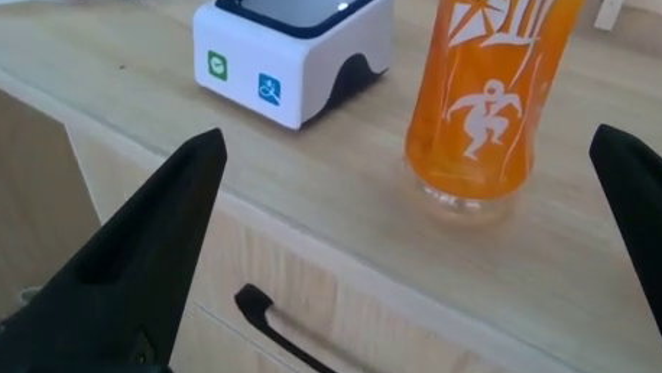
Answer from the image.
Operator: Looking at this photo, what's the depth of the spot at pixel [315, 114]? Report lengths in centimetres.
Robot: 32.4cm.
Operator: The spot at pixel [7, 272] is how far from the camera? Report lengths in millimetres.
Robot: 1254mm.
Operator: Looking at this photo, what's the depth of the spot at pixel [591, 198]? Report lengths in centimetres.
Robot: 27.1cm.
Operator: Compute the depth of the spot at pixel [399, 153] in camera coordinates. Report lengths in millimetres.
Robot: 297mm.
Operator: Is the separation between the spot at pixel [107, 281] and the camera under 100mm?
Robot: Yes.
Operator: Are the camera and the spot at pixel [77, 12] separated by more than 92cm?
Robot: No.
